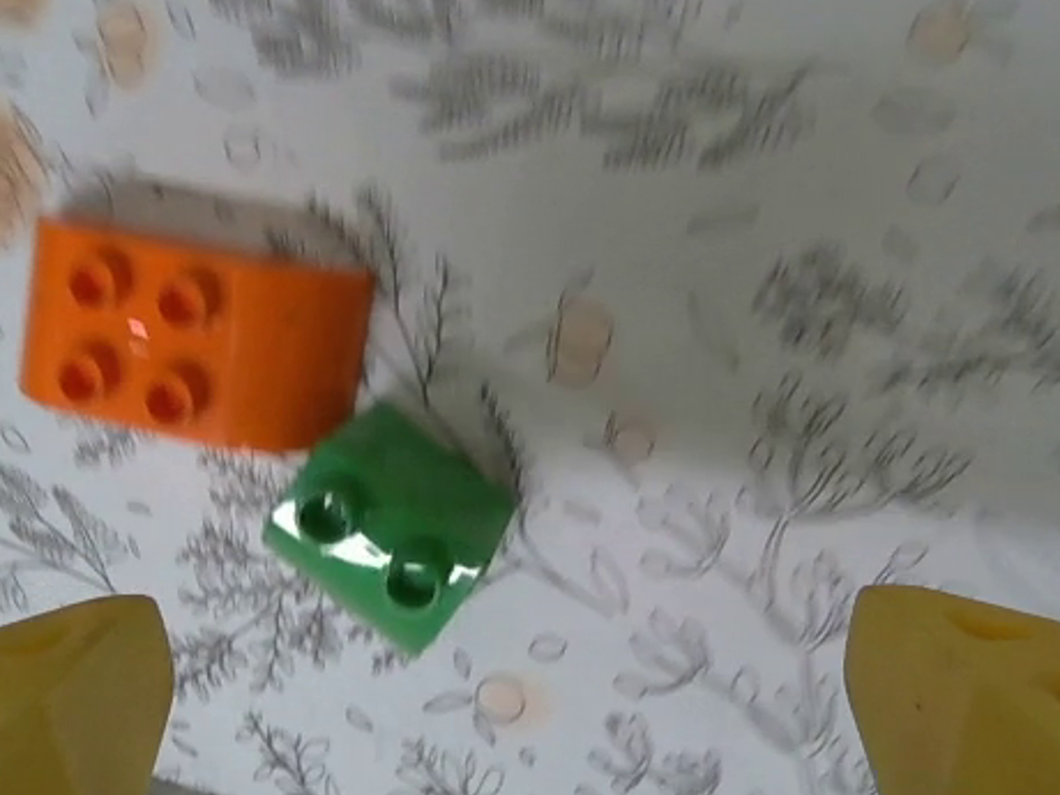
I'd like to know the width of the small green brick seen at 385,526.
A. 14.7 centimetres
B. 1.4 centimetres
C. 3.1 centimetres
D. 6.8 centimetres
C.
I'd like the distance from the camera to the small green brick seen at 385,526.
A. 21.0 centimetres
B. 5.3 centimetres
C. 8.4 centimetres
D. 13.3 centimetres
D.
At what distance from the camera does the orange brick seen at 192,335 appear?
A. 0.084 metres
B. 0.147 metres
B.
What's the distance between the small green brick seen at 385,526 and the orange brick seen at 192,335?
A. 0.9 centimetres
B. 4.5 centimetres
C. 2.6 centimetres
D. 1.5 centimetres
B.
